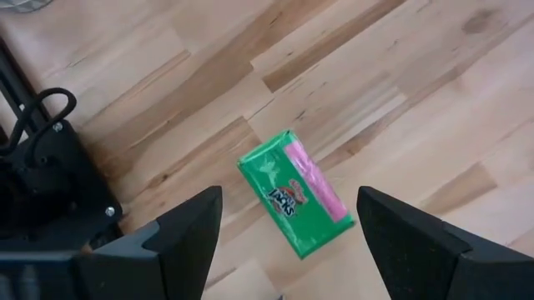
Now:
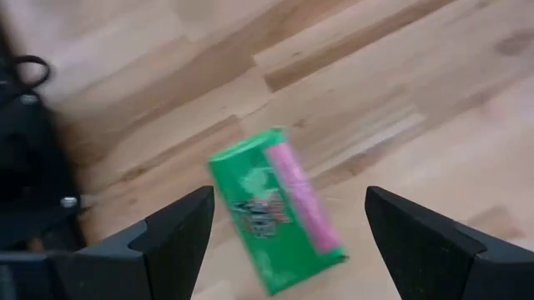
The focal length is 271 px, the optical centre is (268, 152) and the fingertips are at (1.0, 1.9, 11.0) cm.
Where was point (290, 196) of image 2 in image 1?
[307, 182]
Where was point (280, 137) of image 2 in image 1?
[292, 136]
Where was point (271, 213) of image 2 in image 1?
[293, 197]
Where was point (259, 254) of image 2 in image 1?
[288, 228]
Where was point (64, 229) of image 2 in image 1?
[108, 235]
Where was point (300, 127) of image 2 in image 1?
[301, 119]
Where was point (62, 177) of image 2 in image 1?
[100, 190]
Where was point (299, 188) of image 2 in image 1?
[312, 175]
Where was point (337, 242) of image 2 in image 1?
[347, 211]
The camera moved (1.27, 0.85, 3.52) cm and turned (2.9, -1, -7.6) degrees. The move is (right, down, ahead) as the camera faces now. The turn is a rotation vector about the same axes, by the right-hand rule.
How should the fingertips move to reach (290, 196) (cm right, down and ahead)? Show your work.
In image 1: (307, 182)
Lens distortion: small
Without the rotation = (307, 182) rotated by (-2.9, 1, 7.6) degrees = (307, 201)
Disparity in x = 307 - 290 = 17 px
Pixels from centre = 307 - 268 = 39 px
Depth = (focal length · move right - pixels from centre · move ahead) / disparity = (271 · 1.27 - 39 · 3.52) / 17 = (344.17 - 137.28) / 17 = 206.89 / 17 = 12.2 cm
Right of the camera = (x - centre x) · depth / focal length = (290 - 268) · 12.2 / 271 = 1.0 cm
Down from the camera = (y - centre y) · depth / focal length = (196 - 152) · 12.2 / 271 = 2.0 cm
Offset = (right, down, depth) - fingertips = (1.0, 2.0, 12.2) - (1.0, 1.9, 11.0) = (0.0, 0.1, 1.2) cm
Would the fingertips close on that exact spot? maybe
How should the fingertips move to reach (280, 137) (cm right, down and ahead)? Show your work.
In image 1: (292, 136)
Lens distortion: small
Without the rotation = (292, 136) rotated by (-2.9, 1, 7.6) degrees = (298, 153)
Disparity in x = 298 - 280 = 18 px
Pixels from centre = 298 - 268 = 30 px
Depth = (focal length · move right - pixels from centre · move ahead) / disparity = (271 · 1.27 - 30 · 3.52) / 18 = (344.17 - 105.6) / 18 = 238.57 / 18 = 13.3 cm
Right of the camera = (x - centre x) · depth / focal length = (280 - 268) · 13.3 / 271 = 0.6 cm
Down from the camera = (y - centre y) · depth / focal length = (137 - 152) · 13.3 / 271 = -0.7 cm
Offset = (right, down, depth) - fingertips = (0.6, -0.7, 13.3) - (1.0, 1.9, 11.0) = (-0.4, -2.6, 2.3) cm
Would the fingertips close on that exact spot? no
